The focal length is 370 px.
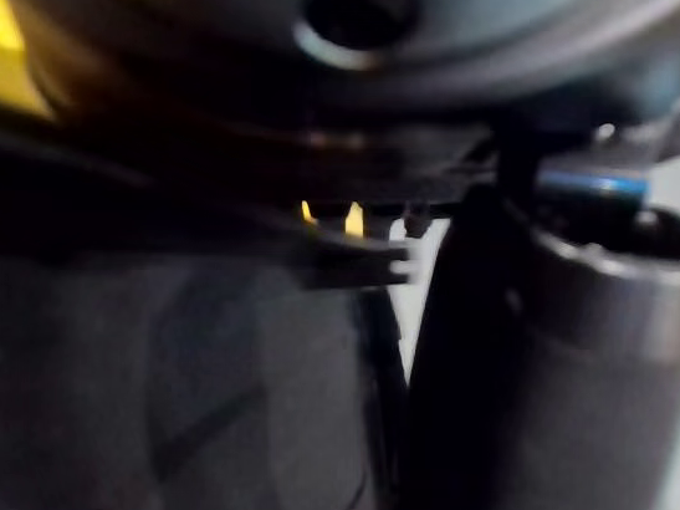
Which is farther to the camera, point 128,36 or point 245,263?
point 245,263

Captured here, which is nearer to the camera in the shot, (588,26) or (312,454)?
(588,26)

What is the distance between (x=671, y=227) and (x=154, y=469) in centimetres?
10.3

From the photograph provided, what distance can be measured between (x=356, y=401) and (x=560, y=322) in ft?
0.281

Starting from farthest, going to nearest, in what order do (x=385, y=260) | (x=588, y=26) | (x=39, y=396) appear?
(x=385, y=260), (x=39, y=396), (x=588, y=26)

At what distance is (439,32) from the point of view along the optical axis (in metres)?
0.043

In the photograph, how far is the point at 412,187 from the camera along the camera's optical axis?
0.067 meters

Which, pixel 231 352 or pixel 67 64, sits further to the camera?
pixel 231 352

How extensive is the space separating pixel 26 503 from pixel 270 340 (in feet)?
0.191

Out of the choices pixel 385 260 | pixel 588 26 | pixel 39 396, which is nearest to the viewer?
pixel 588 26

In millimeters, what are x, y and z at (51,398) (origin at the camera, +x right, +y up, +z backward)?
(-53, -26, -68)

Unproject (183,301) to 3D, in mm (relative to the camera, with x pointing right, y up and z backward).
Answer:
(-37, -11, -89)

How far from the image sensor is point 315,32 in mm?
44

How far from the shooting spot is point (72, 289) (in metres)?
0.071

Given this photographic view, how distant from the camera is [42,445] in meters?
0.066

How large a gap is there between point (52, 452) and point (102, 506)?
1.6 cm

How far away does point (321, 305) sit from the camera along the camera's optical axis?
0.117m

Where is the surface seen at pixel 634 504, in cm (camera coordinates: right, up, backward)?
(4.0, -3.4, -4.8)

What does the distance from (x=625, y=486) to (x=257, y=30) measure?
0.074m

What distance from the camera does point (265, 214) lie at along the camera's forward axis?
87 millimetres

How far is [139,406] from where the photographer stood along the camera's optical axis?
8.1cm

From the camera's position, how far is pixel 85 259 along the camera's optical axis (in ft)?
0.234

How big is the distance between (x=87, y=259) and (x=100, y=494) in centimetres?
4.7
